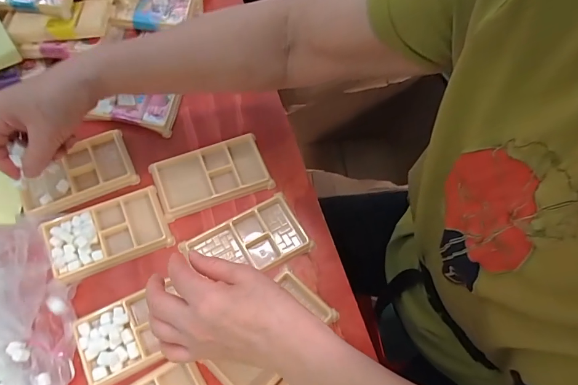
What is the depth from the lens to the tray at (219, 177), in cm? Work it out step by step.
Edge pixels: (158, 197), (264, 161)
Physical span across the line of sight ≈ 13.6 cm
Span in pixels = sqrt((264 - 158)^2 + (197 - 161)^2) = 112 px
Focal length ≈ 350 px
Depth = focal length * physical span / span in pixels = 350 * 13.6 / 112 = 42.5 cm
